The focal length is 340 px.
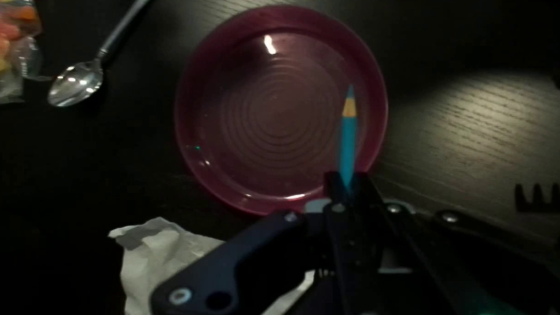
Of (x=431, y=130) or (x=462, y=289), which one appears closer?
(x=462, y=289)

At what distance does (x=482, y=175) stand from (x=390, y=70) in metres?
0.120

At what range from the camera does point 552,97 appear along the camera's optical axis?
0.929 ft

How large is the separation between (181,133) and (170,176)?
0.046 meters

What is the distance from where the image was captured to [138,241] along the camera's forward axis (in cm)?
31.2

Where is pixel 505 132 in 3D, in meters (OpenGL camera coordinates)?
(0.193, 0.021, -0.286)

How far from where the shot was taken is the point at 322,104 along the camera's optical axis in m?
0.307

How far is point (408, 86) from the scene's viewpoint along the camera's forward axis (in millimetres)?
301

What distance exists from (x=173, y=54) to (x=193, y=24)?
3.6 cm

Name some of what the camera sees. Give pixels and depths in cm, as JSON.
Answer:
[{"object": "blue pencil", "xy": [348, 137], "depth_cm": 15.2}]

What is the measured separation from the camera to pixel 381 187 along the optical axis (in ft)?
0.970

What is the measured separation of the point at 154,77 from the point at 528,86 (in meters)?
0.342

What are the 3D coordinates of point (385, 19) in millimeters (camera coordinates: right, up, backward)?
(97, 127, -310)

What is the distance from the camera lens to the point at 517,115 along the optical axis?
0.938 feet

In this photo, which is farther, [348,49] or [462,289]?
[348,49]

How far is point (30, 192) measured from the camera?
1.120 ft

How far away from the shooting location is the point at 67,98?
326mm

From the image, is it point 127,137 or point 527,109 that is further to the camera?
point 127,137
